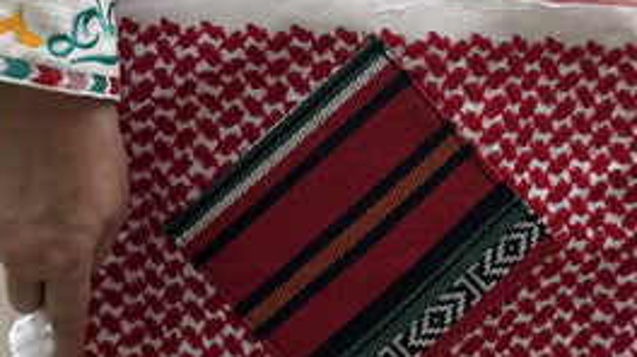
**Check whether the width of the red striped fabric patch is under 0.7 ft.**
yes

